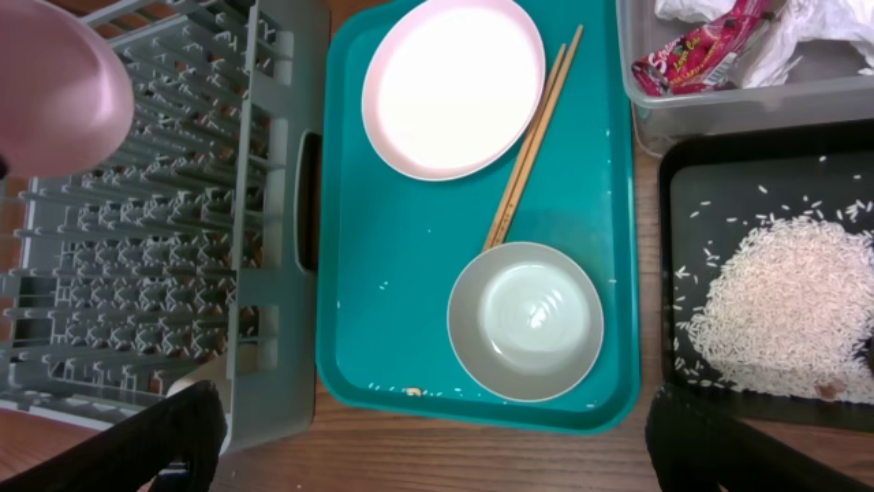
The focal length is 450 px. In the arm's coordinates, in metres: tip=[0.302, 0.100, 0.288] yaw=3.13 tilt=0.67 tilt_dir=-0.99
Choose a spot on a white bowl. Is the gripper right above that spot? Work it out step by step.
White bowl: at (526, 315)
Spot straight below the gripper: (578, 325)
Error right in the picture ≈ -0.043 m
Error up in the picture ≈ 0.008 m
Picture right, in the arm's axes = (cos(yaw), sin(yaw)) = (cos(3.13), sin(3.13)) = (-1.000, 0.012)
Picture up, in the arm's axes = (-sin(yaw), cos(yaw)) = (-0.012, -1.000)
Move = error right · picture right + error up · picture up = -0.043 · (-1.000, 0.012) + 0.008 · (-0.012, -1.000) = (0.043, -0.009) m
New position = tip + move = (0.302, 0.100) + (0.043, -0.009) = (0.345, 0.091) m
Distance to move = √(0.043² + (-0.009)²) = 0.044 m
Lined up (within 0.02 m)? 0.044 ≥ 0.02, so no
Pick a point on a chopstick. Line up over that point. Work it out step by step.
Chopstick: at (560, 70)
Spot straight below the gripper: (578, 325)
Error right in the picture ≈ -0.010 m
Error up in the picture ≈ 0.221 m
Picture right, in the arm's axes = (cos(yaw), sin(yaw)) = (cos(3.13), sin(3.13)) = (-1.000, 0.012)
Picture up, in the arm's axes = (-sin(yaw), cos(yaw)) = (-0.012, -1.000)
Move = error right · picture right + error up · picture up = -0.010 · (-1.000, 0.012) + 0.221 · (-0.012, -1.000) = (0.007, -0.221) m
New position = tip + move = (0.302, 0.100) + (0.007, -0.221) = (0.309, -0.121) m
Distance to move = √(0.007² + (-0.221)²) = 0.221 m
Lined up before moving (within 0.02 m)? 0.221 ≥ 0.02, so no
